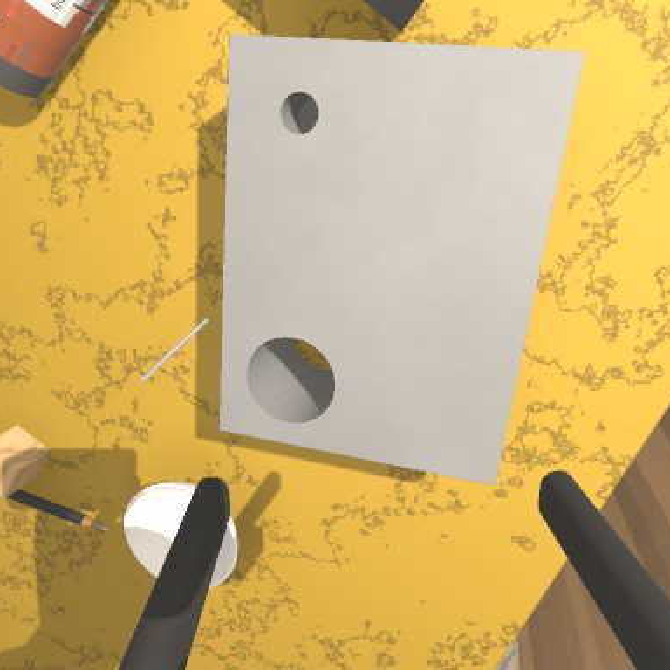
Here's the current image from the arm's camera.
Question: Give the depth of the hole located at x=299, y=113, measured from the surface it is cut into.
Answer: ~0.027 meters

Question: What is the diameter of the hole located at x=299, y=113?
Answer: ~0.017 meters

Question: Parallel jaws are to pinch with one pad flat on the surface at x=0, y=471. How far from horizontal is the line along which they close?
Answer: ~89°

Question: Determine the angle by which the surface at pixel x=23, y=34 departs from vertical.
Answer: ~46°

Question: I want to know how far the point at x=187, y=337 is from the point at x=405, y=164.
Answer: ~0.199 meters

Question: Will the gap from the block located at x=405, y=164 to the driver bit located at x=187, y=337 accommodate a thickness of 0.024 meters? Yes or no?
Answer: yes

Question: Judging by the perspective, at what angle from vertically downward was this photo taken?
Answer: ~22°

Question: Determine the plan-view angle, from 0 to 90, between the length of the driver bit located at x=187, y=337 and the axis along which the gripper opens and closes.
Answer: ~41°

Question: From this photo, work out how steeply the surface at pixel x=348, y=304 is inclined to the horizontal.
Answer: ~0°

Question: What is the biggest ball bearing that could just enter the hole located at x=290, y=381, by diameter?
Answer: ~0.046 meters

